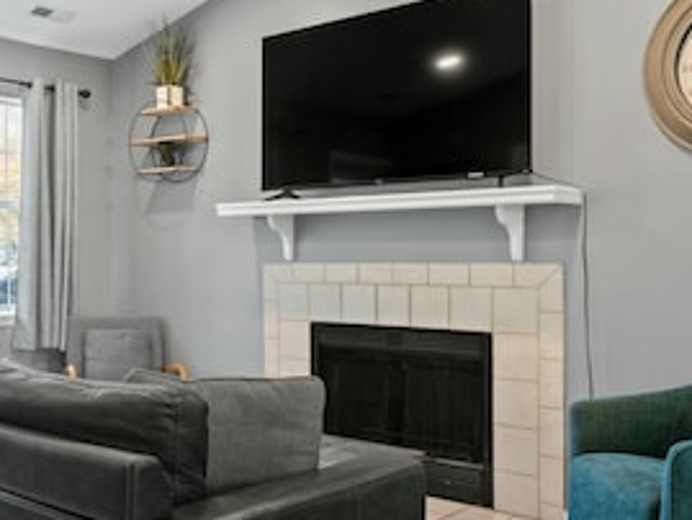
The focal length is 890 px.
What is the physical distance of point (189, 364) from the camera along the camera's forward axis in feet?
17.9

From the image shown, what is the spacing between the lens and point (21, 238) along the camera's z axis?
5.18 meters

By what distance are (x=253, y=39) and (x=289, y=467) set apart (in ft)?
11.9

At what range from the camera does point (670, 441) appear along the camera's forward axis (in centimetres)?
360

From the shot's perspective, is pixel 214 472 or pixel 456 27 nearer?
pixel 214 472

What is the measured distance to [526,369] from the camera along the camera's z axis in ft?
13.8

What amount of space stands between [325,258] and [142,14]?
1.88m

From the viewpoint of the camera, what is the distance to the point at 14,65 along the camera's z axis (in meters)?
5.15

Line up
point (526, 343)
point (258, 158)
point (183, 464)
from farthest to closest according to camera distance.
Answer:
point (258, 158) > point (526, 343) > point (183, 464)

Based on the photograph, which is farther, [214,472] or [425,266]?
[425,266]

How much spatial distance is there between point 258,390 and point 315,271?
2887 mm

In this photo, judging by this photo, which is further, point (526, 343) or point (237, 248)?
point (237, 248)

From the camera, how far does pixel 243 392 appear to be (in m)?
1.90

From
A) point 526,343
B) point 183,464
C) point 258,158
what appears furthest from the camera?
point 258,158

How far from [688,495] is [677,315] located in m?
1.12

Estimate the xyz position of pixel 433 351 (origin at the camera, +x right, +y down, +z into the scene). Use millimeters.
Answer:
(397, 444, 4501)

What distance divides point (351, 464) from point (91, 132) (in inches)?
164

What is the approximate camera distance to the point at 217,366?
5313 millimetres

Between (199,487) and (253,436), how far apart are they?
0.19m

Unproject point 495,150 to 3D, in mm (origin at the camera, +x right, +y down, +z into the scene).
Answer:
(635, -487, 4218)

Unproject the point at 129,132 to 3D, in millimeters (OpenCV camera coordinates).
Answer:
(-1409, -834, 5687)

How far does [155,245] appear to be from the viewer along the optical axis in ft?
18.4

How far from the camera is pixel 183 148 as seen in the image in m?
5.46
